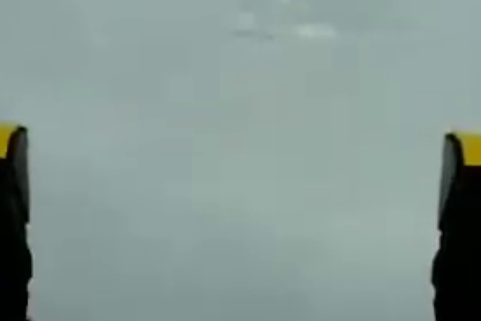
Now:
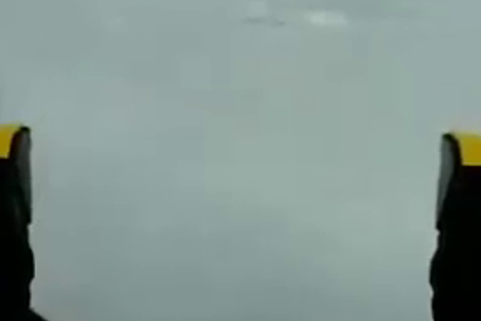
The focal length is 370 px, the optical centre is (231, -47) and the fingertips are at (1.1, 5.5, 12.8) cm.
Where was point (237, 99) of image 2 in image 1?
[227, 110]
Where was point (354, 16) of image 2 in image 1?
[343, 28]
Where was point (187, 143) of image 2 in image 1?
[178, 153]
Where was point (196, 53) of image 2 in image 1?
[185, 64]
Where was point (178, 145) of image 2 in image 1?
[169, 155]
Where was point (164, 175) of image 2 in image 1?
[156, 183]
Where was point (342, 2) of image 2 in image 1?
[331, 14]
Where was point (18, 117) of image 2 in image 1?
[13, 118]
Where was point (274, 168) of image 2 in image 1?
[265, 177]
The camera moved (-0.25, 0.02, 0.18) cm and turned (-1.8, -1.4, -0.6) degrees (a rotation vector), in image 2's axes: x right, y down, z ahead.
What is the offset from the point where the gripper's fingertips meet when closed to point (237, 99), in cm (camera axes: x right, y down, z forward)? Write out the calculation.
Same point in image 1: (227, 110)
Lens distortion: too large to triangulate
Depth by eye ≈ 24.7 cm
Right of the camera ≈ 0.5 cm
Down from the camera ≈ 10.3 cm
Offset = (right, down, depth) - fingertips = (0.5, 10.3, 24.7) - (1.1, 5.5, 12.8) = (-0.6, 4.8, 11.9) cm
Between the fingers? no
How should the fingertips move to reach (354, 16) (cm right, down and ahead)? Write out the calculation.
Same point in image 1: (343, 28)
Lens distortion: small
Without the rotation = (343, 28) rotated by (1.8, 1.4, 0.6) degrees = (352, 18)
Disparity in x = 352 - 354 = -2 px, too small to triangulate
Depth by eye ≈ 31.9 cm
Right of the camera ≈ 11.2 cm
Down from the camera ≈ 5.7 cm
Offset = (right, down, depth) - fingertips = (11.2, 5.7, 31.9) - (1.1, 5.5, 12.8) = (10.1, 0.2, 19.1) cm
Between the fingers? no
